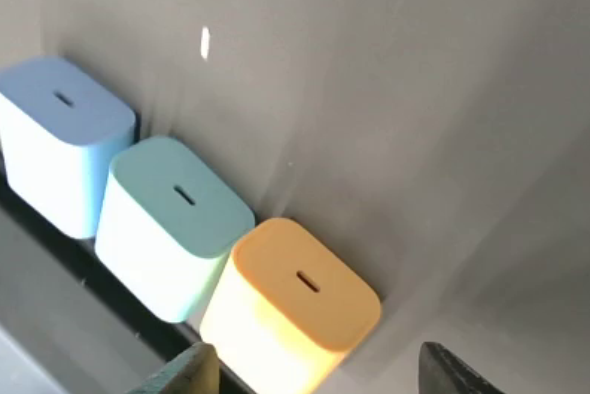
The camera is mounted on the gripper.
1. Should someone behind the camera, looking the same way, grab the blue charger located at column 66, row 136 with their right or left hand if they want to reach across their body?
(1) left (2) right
(2) right
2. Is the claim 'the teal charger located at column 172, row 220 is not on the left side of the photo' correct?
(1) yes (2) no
(2) no
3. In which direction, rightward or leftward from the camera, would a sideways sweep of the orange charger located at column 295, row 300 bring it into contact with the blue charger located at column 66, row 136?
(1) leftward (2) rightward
(1) leftward
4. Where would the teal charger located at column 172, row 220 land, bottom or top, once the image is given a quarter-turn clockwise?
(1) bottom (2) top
(2) top
